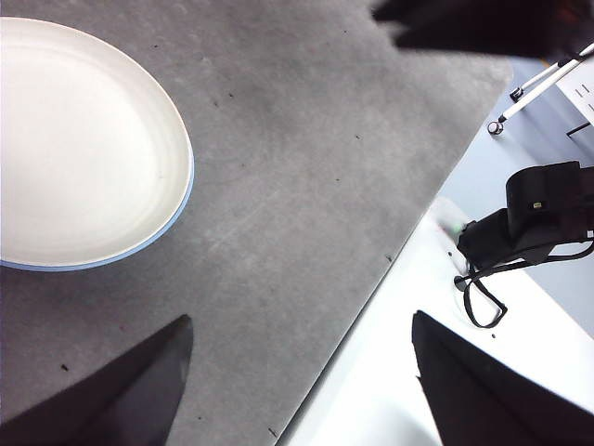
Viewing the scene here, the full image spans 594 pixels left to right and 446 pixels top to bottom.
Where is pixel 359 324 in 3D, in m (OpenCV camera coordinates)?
(0.054, 0.098, 0.410)

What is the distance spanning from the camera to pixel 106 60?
1.099 feet

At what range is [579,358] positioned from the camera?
55.8 cm

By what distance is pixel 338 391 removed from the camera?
0.37 metres

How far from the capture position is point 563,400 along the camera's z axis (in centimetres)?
7.5

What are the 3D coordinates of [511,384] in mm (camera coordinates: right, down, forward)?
(40, 31, 81)

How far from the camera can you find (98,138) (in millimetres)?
331

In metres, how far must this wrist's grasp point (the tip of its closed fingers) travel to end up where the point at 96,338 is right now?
0.23

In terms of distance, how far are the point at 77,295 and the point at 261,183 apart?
7.55 inches

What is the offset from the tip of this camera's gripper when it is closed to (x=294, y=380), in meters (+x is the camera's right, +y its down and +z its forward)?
(-0.009, 0.102, 0.231)

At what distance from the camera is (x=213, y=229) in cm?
37.5

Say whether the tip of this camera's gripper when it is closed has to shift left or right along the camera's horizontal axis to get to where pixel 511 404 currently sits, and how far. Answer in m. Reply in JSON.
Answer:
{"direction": "right", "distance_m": 0.035}

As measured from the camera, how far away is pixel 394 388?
39.8cm

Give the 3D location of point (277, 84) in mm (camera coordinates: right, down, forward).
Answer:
(-30, -162, 491)

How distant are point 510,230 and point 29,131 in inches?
17.54

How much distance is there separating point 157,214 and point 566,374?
52.9cm

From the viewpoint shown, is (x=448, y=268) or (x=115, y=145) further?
(x=448, y=268)

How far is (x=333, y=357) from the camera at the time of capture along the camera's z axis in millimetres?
382

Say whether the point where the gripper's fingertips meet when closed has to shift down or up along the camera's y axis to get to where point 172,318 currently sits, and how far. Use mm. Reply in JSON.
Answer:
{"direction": "down", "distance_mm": 44}

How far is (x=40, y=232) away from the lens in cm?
28.6

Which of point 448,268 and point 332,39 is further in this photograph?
point 332,39

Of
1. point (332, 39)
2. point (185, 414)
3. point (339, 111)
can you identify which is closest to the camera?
point (185, 414)

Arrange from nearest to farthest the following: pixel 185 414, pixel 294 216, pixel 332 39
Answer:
pixel 185 414 → pixel 294 216 → pixel 332 39

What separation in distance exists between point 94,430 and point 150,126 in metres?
0.30

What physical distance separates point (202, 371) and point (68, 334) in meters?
0.10

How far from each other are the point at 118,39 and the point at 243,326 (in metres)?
0.30

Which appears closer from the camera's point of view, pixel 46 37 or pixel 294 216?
pixel 46 37
